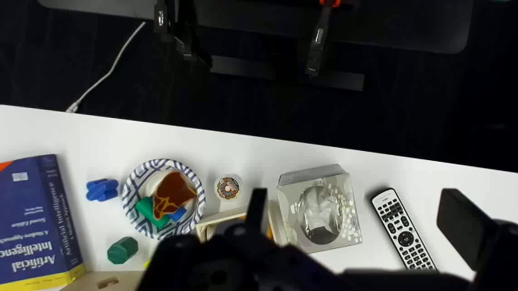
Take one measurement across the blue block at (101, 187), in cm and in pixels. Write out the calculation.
Actual span ≈ 4.1 cm
Edge pixels: (101, 202), (102, 179)
Span in the image = √((102 − 101)² + (202 − 179)²) = 23 px
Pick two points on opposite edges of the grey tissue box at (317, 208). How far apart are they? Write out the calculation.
Actual span ≈ 11.4 cm
Edge pixels: (282, 216), (355, 201)
Span in the image = √((355 − 282)² + (216 − 201)²) = 75 px
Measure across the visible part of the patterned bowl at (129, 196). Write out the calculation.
Actual span ≈ 15.2 cm
Edge pixels: (123, 208), (203, 187)
Span in the image = √((203 − 123)² + (208 − 187)²) = 83 px
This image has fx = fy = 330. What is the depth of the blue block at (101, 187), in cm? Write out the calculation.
Depth = focal length × actual span ÷ span in the image = 330 × 4.1 ÷ 23 = 58.8 cm
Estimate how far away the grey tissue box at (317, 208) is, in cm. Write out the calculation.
Depth = focal length × actual span ÷ span in the image = 330 × 11.4 ÷ 75 = 50.2 cm
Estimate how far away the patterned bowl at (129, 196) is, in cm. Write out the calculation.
Depth = focal length × actual span ÷ span in the image = 330 × 15.2 ÷ 83 = 60.4 cm
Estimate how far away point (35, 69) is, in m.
1.38
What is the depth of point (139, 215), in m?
0.61
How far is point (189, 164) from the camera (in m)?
0.62
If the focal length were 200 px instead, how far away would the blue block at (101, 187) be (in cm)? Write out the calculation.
Depth = focal length × actual span ÷ span in the image = 200 × 4.1 ÷ 23 = 35.7 cm
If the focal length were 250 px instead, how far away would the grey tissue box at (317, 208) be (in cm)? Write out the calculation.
Depth = focal length × actual span ÷ span in the image = 250 × 11.4 ÷ 75 = 38.0 cm
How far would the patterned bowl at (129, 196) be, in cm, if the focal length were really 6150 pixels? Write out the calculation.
Depth = focal length × actual span ÷ span in the image = 6150 × 15.2 ÷ 83 = 1126.3 cm
